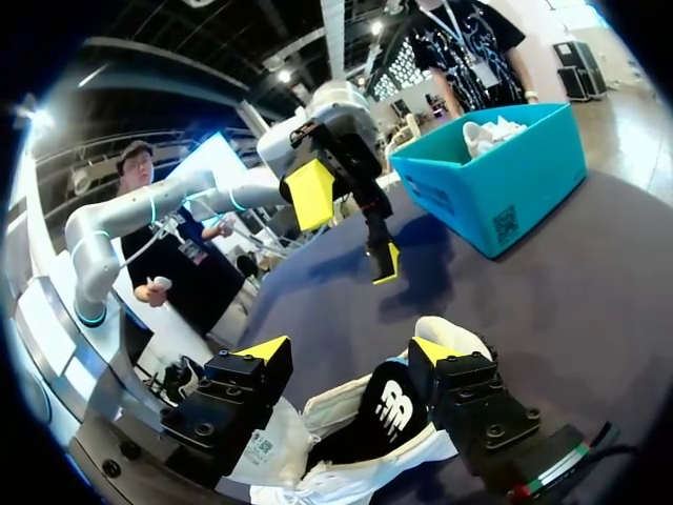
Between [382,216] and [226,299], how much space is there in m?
0.89

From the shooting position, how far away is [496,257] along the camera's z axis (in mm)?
265

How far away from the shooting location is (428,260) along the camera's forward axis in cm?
36.0

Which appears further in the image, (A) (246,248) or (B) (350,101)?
(A) (246,248)

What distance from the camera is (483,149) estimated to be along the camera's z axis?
37.2cm

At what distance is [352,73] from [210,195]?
25.645ft

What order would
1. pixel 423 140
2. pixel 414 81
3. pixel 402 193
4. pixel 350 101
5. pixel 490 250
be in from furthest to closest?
1. pixel 414 81
2. pixel 402 193
3. pixel 423 140
4. pixel 490 250
5. pixel 350 101

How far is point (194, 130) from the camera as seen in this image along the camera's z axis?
419.0 cm

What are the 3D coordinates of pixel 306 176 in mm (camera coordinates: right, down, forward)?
(-27, -49, 124)

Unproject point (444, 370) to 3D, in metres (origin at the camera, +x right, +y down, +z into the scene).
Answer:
(0.036, 0.043, 0.072)

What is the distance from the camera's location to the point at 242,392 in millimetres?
60

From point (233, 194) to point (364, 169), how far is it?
40.7cm

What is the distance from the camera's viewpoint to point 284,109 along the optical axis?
223.61 inches

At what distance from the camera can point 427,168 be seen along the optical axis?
1.014ft

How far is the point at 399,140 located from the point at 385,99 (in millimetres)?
4989

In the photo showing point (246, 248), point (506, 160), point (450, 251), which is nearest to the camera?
point (506, 160)

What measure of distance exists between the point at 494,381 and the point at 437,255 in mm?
311

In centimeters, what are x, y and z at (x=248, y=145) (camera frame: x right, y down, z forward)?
(-294.1, -323.8, 526.6)

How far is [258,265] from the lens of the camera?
156.87 inches

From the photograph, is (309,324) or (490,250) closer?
(490,250)

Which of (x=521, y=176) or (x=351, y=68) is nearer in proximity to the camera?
(x=521, y=176)

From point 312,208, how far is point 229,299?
941 millimetres

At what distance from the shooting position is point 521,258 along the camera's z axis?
23.4 centimetres
